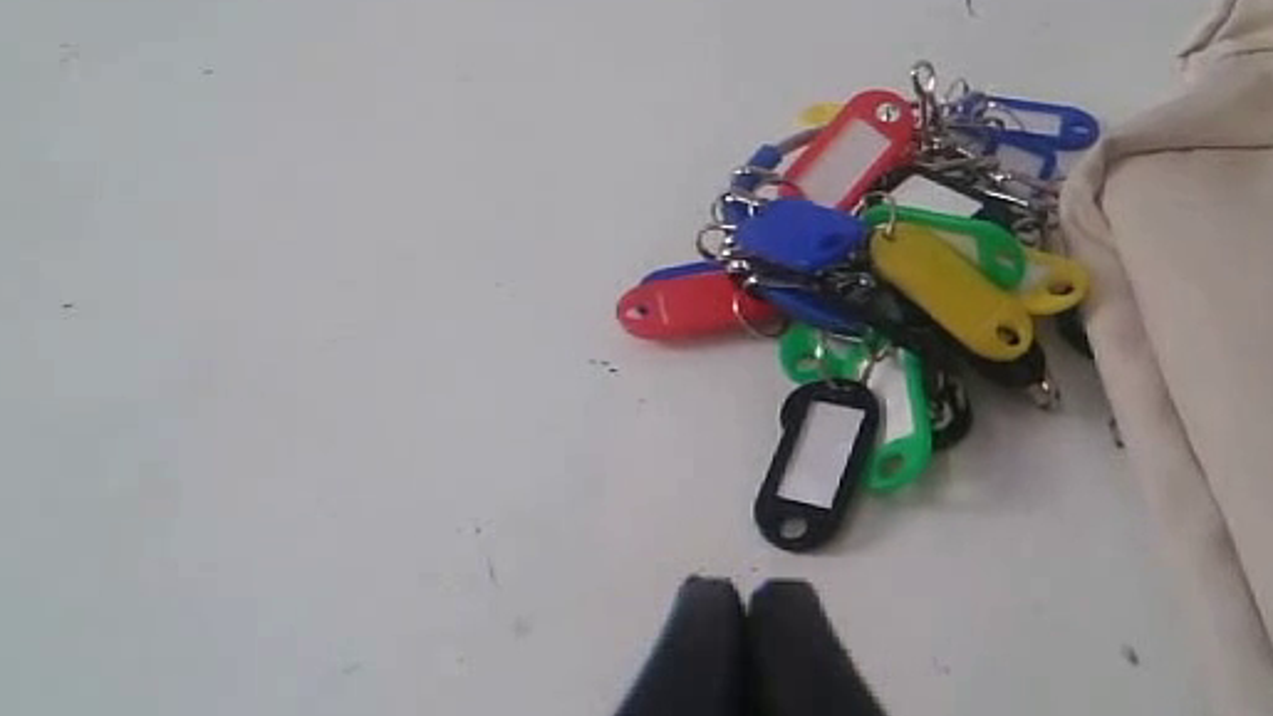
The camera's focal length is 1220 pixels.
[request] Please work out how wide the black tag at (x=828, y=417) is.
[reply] about 2 cm
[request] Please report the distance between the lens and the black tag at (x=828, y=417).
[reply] about 28 cm
